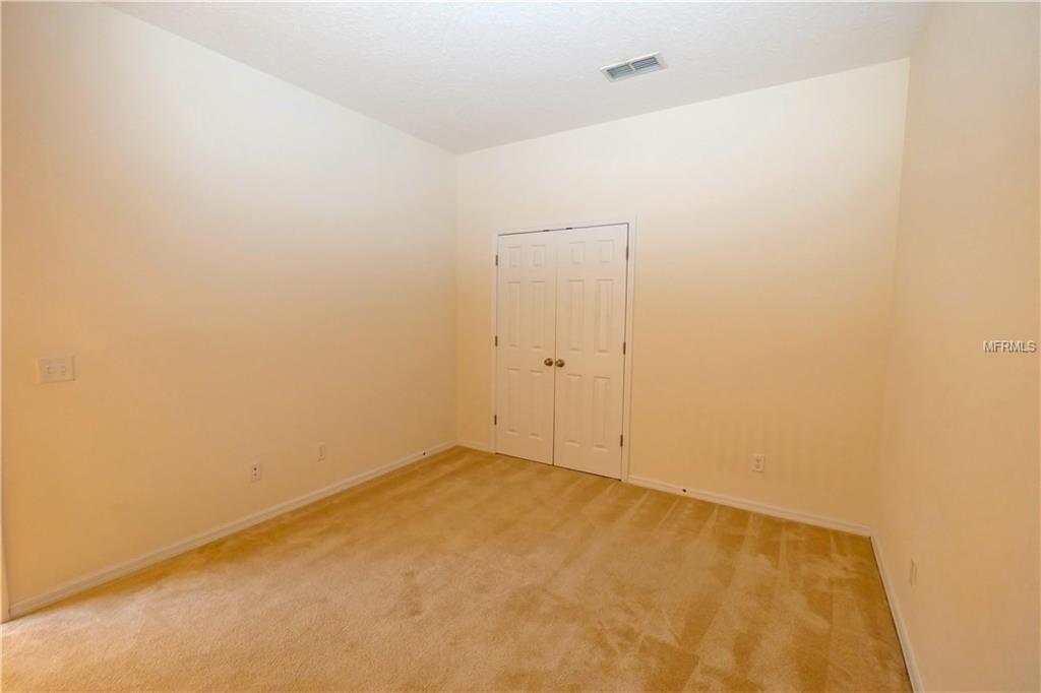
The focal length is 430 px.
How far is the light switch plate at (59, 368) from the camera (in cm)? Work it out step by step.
Edges: (38, 370), (75, 370)
Actual span ≈ 17.0 cm
Apparent span = 75 - 38 = 37 px
Depth = focal length × actual span / apparent span = 430 × 17.0 / 37 = 197.6 cm
